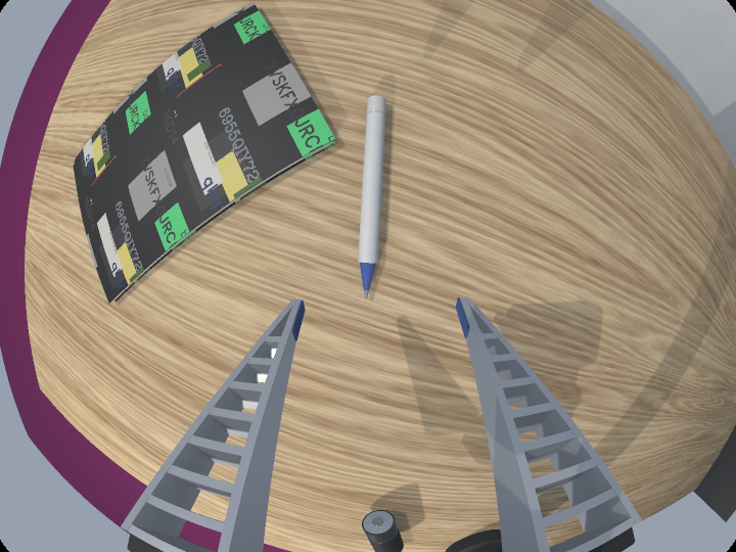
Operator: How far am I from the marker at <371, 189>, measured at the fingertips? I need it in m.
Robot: roughly 0.086 m
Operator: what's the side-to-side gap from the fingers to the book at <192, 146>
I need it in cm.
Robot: It comes to 13.6 cm left.
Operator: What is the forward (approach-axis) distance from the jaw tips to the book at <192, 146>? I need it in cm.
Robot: Roughly 10.7 cm ahead of the tips.
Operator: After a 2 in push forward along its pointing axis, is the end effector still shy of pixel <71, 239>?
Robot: yes
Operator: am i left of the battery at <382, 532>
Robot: yes
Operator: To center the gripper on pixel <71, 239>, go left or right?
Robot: Left, no doubt.
